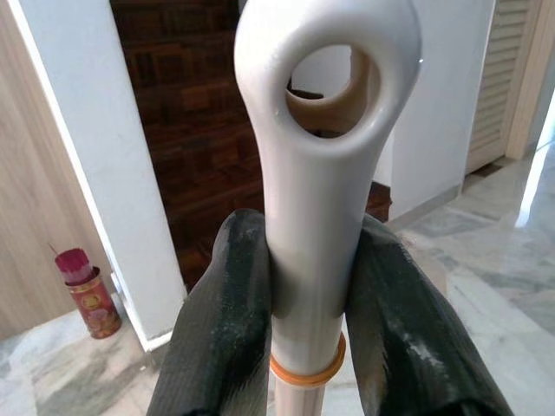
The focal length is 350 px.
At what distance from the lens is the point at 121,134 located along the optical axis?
2.462ft

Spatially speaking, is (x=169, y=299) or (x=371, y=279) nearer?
(x=371, y=279)

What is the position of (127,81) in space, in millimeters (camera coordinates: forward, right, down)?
(720, -315, -256)

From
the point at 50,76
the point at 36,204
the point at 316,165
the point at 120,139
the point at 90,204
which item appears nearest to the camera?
the point at 316,165

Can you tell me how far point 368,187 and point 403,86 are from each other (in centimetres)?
2.0

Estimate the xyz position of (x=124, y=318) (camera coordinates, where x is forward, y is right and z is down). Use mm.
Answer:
(1166, -522, 373)

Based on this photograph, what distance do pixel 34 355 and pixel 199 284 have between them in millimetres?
1325

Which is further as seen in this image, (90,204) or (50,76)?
(90,204)

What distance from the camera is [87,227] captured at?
116.0 cm

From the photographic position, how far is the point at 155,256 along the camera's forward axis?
880 millimetres

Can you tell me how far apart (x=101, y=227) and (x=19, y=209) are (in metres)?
0.41

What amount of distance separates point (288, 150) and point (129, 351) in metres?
1.19

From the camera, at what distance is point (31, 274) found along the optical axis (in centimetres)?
111.2

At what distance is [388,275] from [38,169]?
1.20 metres

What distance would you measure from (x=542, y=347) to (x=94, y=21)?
4.320 feet

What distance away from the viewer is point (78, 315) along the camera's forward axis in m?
1.21

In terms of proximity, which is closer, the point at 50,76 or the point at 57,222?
the point at 50,76

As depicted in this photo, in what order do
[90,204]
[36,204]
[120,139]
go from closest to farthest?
[120,139] → [90,204] → [36,204]

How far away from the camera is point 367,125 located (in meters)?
0.06

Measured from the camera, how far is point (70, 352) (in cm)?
107.3

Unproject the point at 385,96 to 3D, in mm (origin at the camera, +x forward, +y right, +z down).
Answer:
(61, 18, -19)

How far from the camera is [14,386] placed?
98.5 centimetres

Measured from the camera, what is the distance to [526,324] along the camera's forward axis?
1033mm
